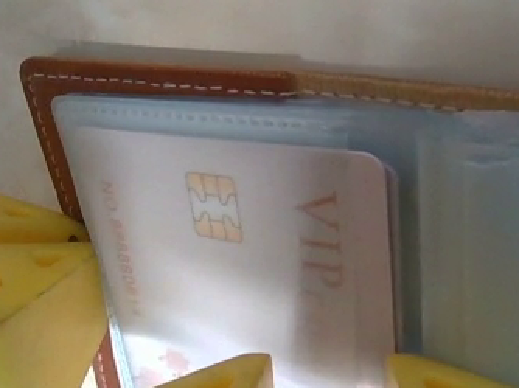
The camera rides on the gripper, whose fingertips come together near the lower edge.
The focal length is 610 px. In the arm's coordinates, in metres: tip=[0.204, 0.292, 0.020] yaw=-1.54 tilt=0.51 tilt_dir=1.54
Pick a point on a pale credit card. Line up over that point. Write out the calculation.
Pale credit card: at (236, 245)
Spot straight below the gripper: (340, 367)
Error right in the image: about -0.018 m
Error up in the image: about 0.018 m
Image right, in the arm's axes = (cos(yaw), sin(yaw)) = (cos(-1.54), sin(-1.54)) = (0.031, -1.000)
Image up, in the arm's axes = (-sin(yaw), cos(yaw)) = (1.000, 0.031)
Move = error right * image right + error up * image up = -0.018 * (0.031, -1.000) + 0.018 * (1.000, 0.031) = (0.017, 0.019) m
Goal = tip + move = (0.204, 0.292) + (0.017, 0.019) = (0.221, 0.311) m
Distance to move = sqrt(0.017^2 + 0.019^2) = 0.025 m
Lined up before moving (within 0.02 m)? 0.025 >= 0.02, so no
